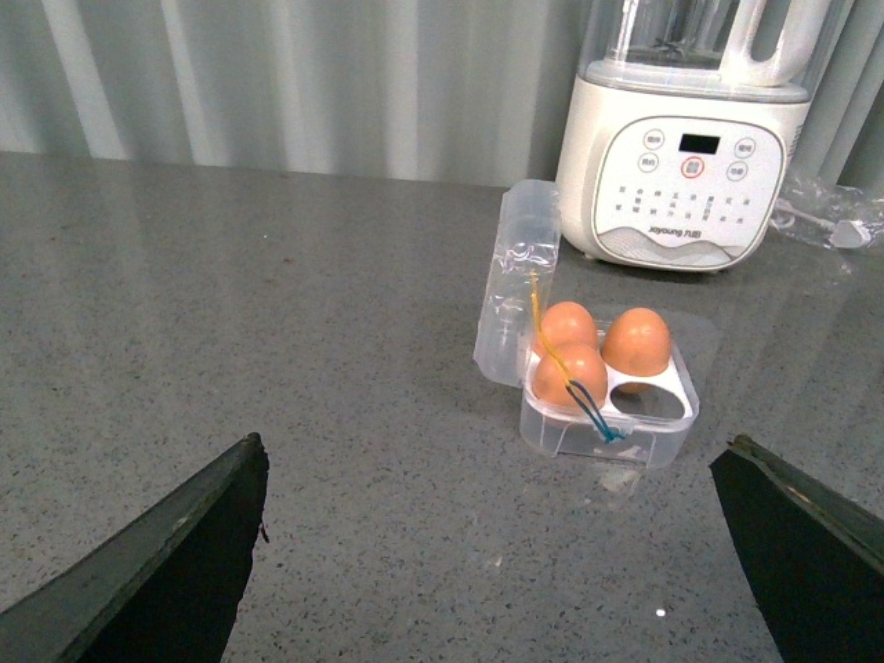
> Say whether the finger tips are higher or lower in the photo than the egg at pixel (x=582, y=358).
In the photo, the finger tips appear lower than the egg at pixel (x=582, y=358).
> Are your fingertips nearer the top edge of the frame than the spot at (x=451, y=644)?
Yes.
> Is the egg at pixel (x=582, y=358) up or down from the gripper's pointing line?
Go down.
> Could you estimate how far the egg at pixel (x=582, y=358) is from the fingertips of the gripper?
Looks like 22.0 centimetres.
